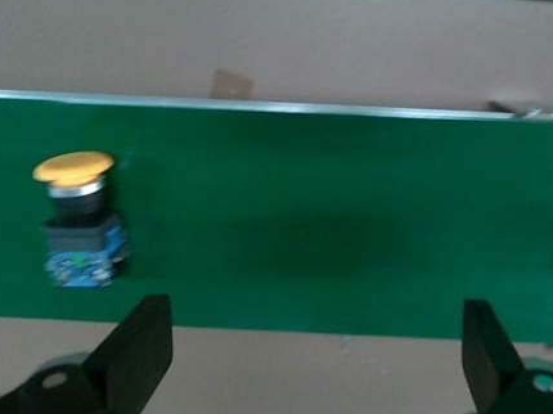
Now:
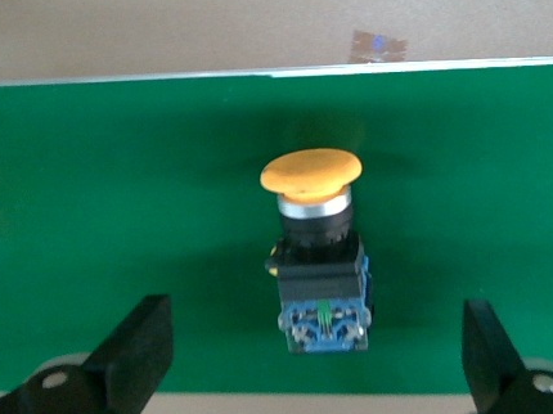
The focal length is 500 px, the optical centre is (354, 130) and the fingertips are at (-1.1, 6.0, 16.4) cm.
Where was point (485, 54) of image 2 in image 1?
[306, 94]
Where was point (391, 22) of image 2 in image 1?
[242, 65]
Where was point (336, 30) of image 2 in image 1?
[201, 67]
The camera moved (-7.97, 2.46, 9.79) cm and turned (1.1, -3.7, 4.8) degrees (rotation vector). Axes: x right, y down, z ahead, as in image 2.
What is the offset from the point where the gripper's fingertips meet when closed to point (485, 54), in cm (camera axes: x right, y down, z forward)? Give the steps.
Same point in image 1: (306, 94)
Lens distortion: small
Corrected for the turn = (306, 94) rotated by (-1.1, 3.7, -4.8) degrees = (336, 107)
Disparity in x = 336 - 485 = -149 px
Pixels from centre = 336 - 354 = -18 px
Depth = (focal length * move right - pixels from centre * move ahead) / disparity = (500 * (-7.97) - (-18) * 9.79) / (-149) = (-3985 - (-176.22)) / (-149) = -3808.78 / (-149) = 25.6 cm
Right of the camera = (x - centre x) * depth / focal length = (485 - 354) * 25.6 / 500 = 6.7 cm
Down from the camera = (y - centre y) * depth / focal length = (54 - 130) * 25.6 / 500 = -3.9 cm
From the fingertips = (right, down, depth) - fingertips = (6.7, -3.9, 25.6) - (-1.1, 6.0, 16.4) = (7.8, -9.9, 9.2) cm
If I closed now, would that point be between the fingertips? no
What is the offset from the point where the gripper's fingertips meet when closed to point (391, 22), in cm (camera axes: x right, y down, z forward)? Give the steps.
Same point in image 1: (242, 65)
Lens distortion: small
Corrected for the turn = (242, 65) rotated by (-1.1, 3.7, -4.8) degrees = (271, 84)
Disparity in x = 271 - 391 = -120 px
Pixels from centre = 271 - 354 = -83 px
Depth = (focal length * move right - pixels from centre * move ahead) / disparity = (500 * (-7.97) - (-83) * 9.79) / (-120) = (-3985 - (-812.57)) / (-120) = -3172.43 / (-120) = 26.4 cm
Right of the camera = (x - centre x) * depth / focal length = (391 - 354) * 26.4 / 500 = 2.0 cm
Down from the camera = (y - centre y) * depth / focal length = (22 - 130) * 26.4 / 500 = -5.7 cm
From the fingertips = (right, down, depth) - fingertips = (2.0, -5.7, 26.4) - (-1.1, 6.0, 16.4) = (3.1, -11.7, 10.0) cm
If I closed now, would that point be between the fingertips? no
